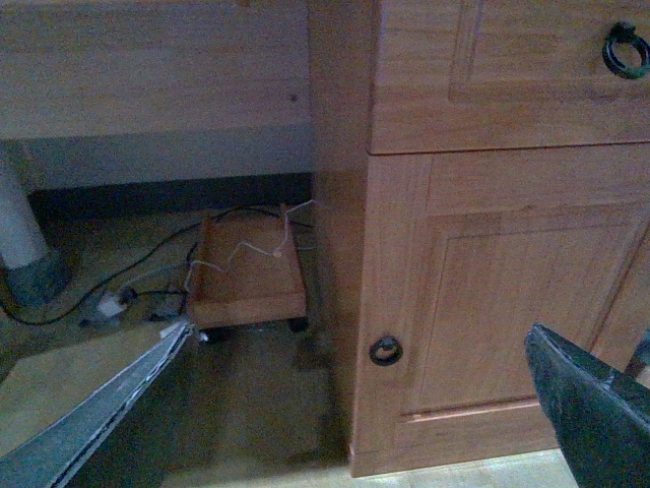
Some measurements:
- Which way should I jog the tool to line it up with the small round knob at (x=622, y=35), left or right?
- Looks like right.
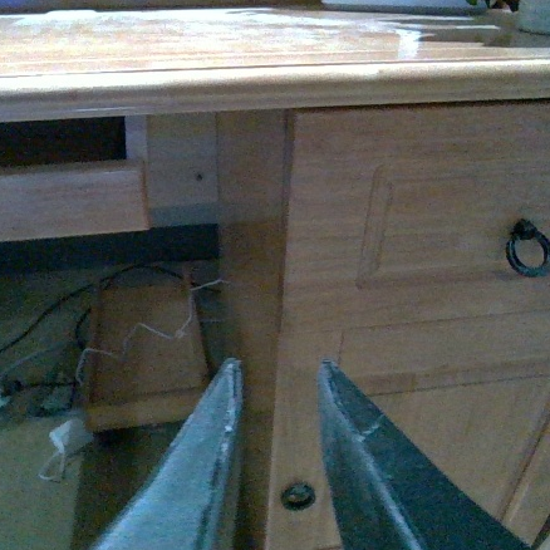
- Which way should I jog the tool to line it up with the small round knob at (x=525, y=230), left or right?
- Looks like right.
